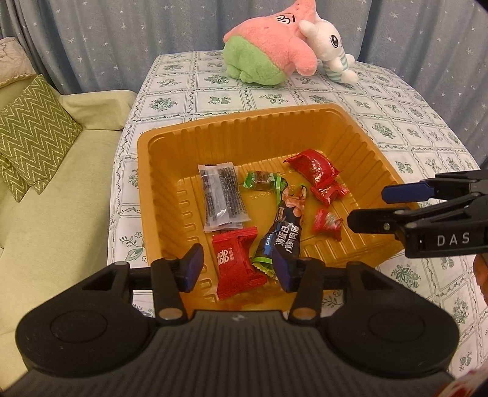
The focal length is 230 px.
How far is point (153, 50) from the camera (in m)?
0.694
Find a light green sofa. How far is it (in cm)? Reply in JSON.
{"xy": [46, 214], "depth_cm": 59.5}
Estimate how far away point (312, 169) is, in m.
0.265
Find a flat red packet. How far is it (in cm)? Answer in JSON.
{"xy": [235, 263], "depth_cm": 19.6}
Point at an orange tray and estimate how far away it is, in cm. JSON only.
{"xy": [244, 119], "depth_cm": 25.7}
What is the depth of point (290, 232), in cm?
21.8
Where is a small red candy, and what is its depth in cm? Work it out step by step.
Position in the image: (328, 223)
Opposite edges: (326, 234), (332, 213)
Span in the image = √((332 − 326)² + (234 − 213)²) = 22 px
True span ≈ 2.4 cm
Distance = focal length × true span ÷ span in the image = 230 × 2.4 ÷ 22 = 25.1 cm
